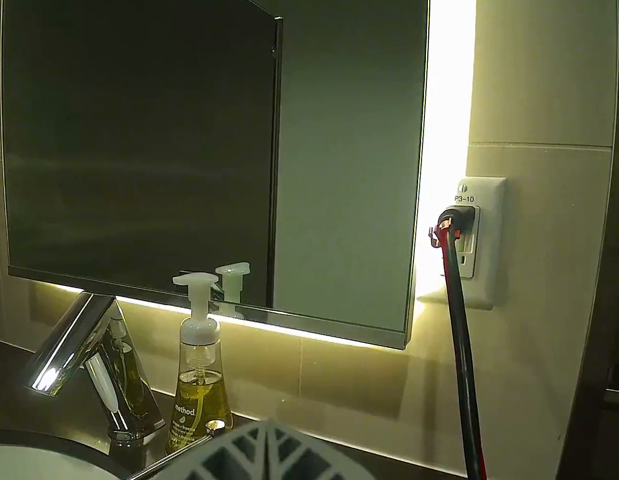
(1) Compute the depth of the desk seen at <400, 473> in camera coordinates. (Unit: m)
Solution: 0.48
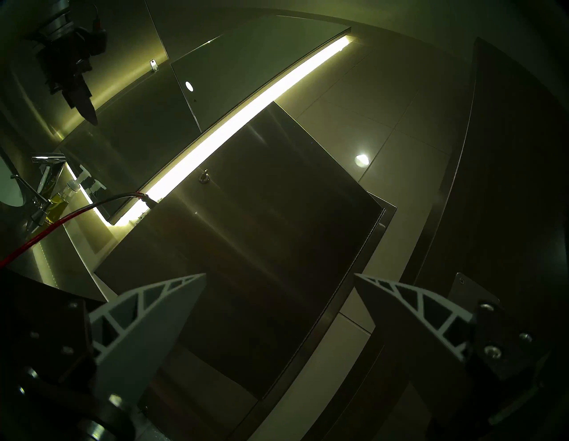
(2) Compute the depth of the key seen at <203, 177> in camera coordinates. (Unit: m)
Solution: 0.41
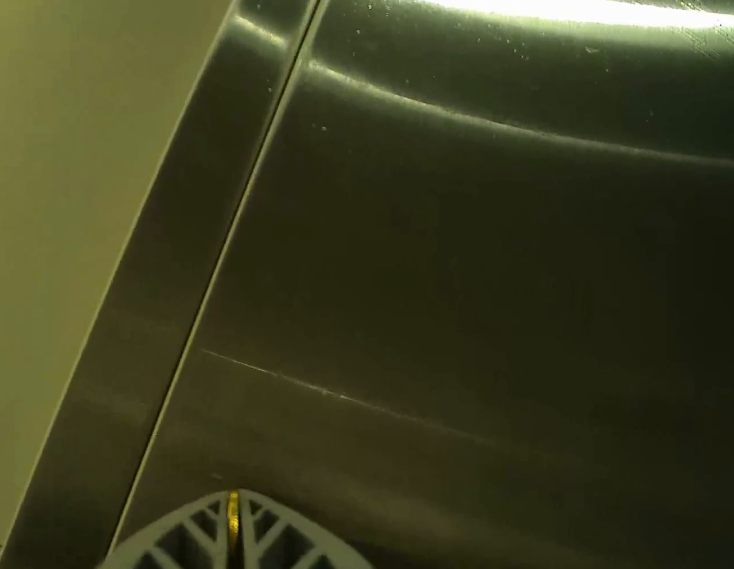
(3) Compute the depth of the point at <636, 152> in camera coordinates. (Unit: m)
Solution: 0.18
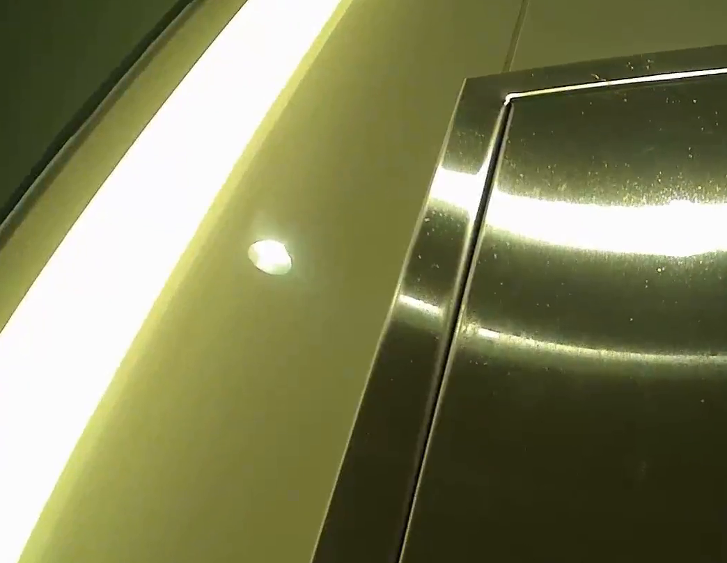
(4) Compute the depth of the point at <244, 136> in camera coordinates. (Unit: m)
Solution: 0.39
